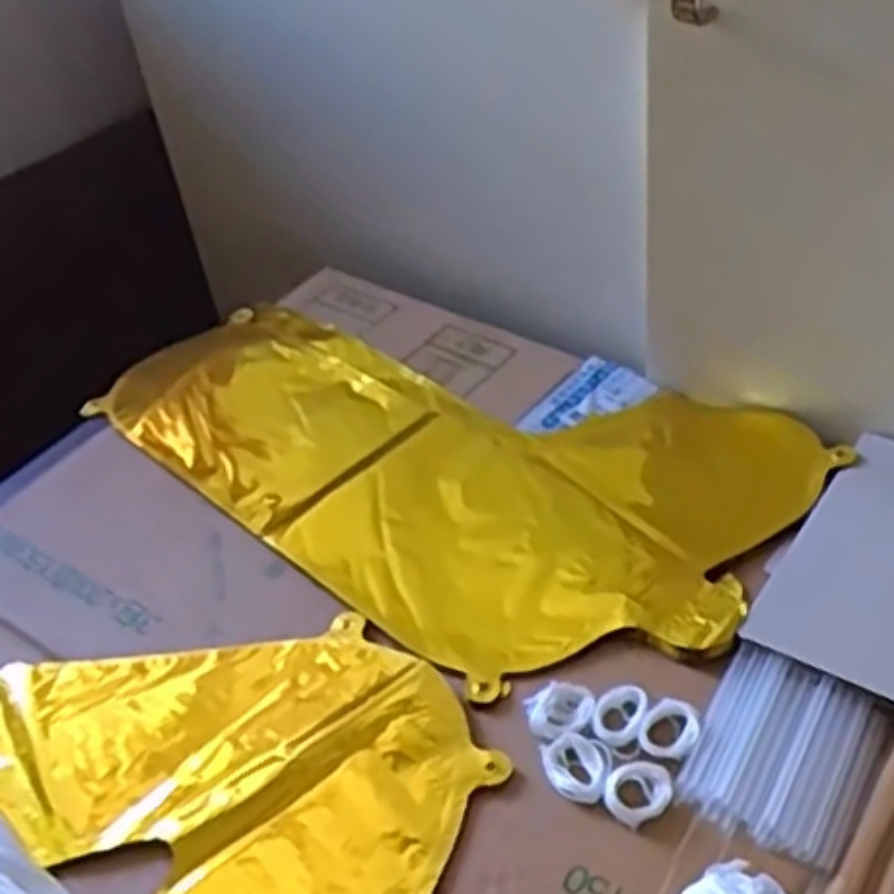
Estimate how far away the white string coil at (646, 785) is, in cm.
47.0
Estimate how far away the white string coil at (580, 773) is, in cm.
47.8
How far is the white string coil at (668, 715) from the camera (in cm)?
49.0
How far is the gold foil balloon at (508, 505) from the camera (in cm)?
63.2
